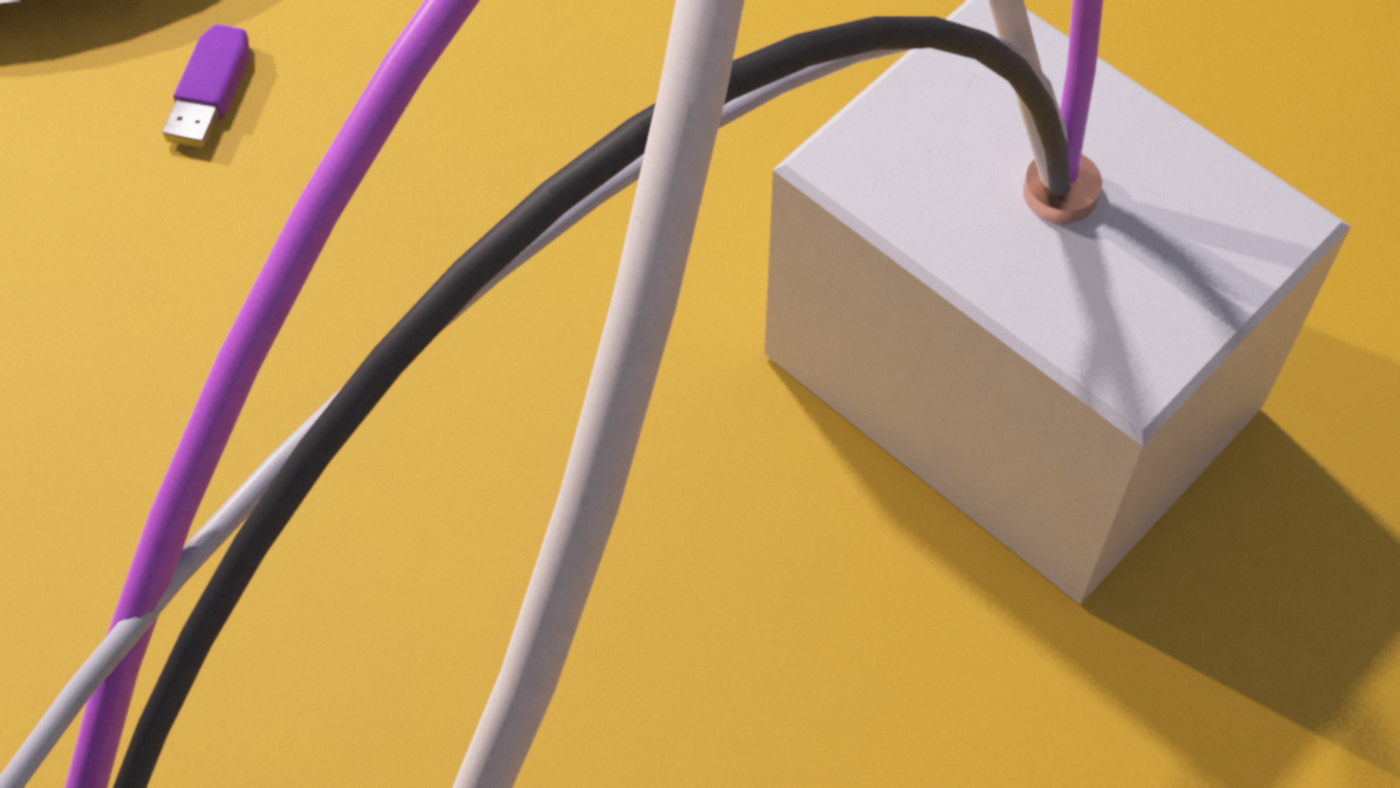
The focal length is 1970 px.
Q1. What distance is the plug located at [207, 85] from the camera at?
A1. 22.1 inches

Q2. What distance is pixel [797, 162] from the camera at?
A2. 17.8 inches

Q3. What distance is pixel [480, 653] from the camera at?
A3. 19.0 inches

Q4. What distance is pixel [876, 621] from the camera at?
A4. 19.2 inches

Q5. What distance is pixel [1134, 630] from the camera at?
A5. 19.1 inches

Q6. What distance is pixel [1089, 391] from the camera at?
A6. 16.6 inches

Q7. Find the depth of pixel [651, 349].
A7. 8.1 inches

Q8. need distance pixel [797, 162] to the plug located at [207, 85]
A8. 7.8 inches

